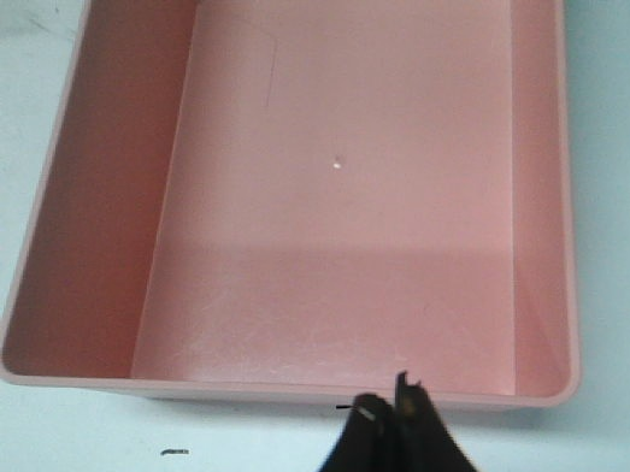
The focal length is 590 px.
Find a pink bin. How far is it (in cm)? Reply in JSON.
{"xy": [304, 201], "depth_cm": 37.0}
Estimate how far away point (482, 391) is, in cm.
32.7
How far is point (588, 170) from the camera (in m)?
0.37
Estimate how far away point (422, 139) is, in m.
0.38
